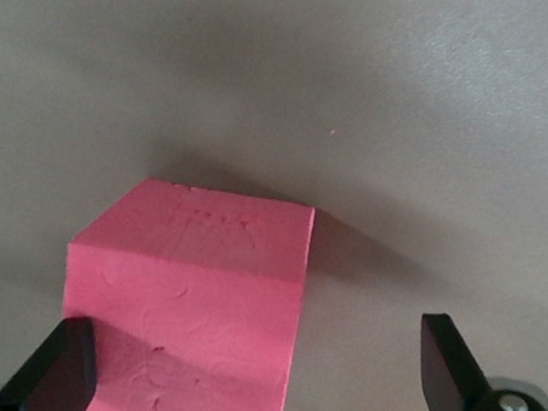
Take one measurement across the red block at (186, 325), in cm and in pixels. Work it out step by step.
True span ≈ 5.9 cm
Edges: (63, 305), (293, 344)
Apparent span = √((293 − 63)² + (344 − 305)²) = 233 px
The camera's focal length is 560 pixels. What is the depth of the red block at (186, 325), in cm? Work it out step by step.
Depth = focal length × true span / apparent span = 560 × 5.9 / 233 = 14.2 cm
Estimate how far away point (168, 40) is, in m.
0.18
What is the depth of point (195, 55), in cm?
18.5
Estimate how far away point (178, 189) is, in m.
0.19
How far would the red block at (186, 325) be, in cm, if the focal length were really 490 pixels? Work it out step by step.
Depth = focal length × true span / apparent span = 490 × 5.9 / 233 = 12.4 cm
